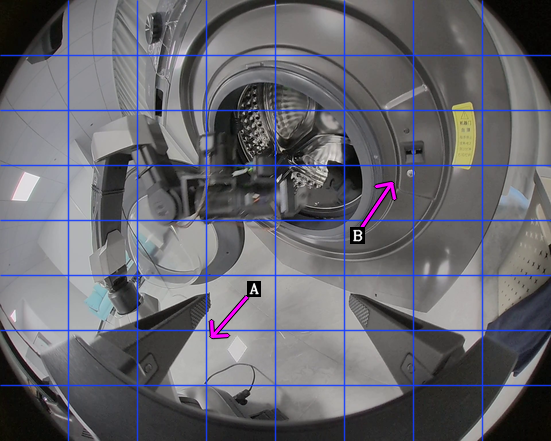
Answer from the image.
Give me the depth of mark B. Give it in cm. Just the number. 13.3
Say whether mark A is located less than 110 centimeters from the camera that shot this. yes
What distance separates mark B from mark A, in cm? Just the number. 89.2
